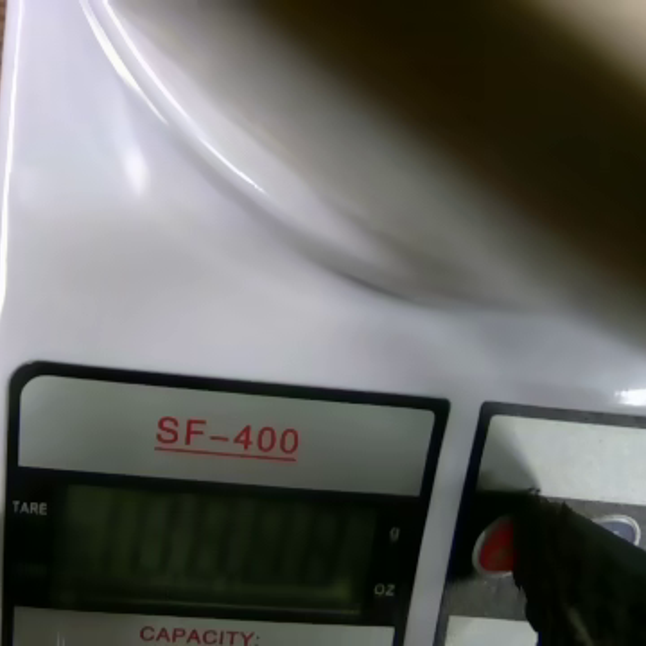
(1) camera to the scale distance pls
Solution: 0.087 metres
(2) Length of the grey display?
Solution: 0.050 metres
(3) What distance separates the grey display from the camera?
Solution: 0.093 metres
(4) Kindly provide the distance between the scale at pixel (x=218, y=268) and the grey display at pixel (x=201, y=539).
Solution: 0.043 metres
